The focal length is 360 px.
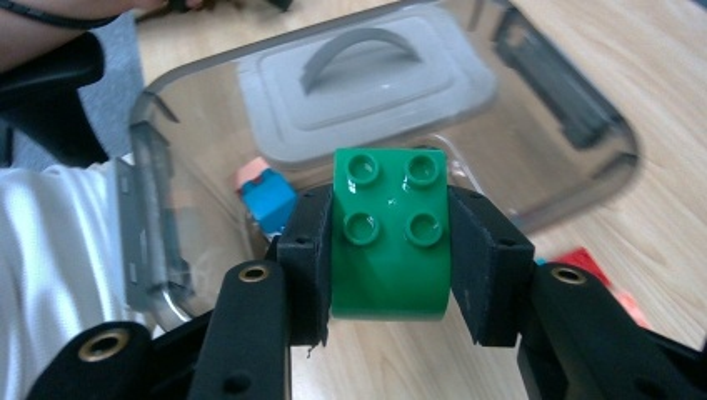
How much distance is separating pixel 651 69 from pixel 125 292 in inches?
19.08

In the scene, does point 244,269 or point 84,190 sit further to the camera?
point 84,190

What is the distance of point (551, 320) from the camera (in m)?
0.06

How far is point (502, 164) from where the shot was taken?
0.32 metres

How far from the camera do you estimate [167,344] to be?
6.4cm

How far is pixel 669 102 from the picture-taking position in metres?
0.34

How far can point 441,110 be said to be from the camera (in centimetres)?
34.2

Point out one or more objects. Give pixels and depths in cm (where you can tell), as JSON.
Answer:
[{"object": "clear box", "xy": [551, 117]}, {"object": "green brick", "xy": [389, 232], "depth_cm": 10.5}]

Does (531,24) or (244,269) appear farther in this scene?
(531,24)

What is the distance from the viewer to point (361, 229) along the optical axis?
106mm

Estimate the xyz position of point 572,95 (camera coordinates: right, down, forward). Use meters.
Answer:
(0.119, -0.056, 0.195)

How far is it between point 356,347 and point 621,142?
0.20 meters

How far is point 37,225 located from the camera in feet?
0.95

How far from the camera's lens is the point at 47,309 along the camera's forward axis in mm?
265

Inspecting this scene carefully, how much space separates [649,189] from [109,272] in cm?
46.1

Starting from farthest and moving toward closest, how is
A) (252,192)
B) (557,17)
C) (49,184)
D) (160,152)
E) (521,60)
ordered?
(557,17) → (49,184) → (252,192) → (521,60) → (160,152)

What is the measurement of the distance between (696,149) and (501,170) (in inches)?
6.86

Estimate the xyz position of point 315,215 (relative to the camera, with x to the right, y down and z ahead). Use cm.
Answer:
(-0.9, 0.4, 8.9)
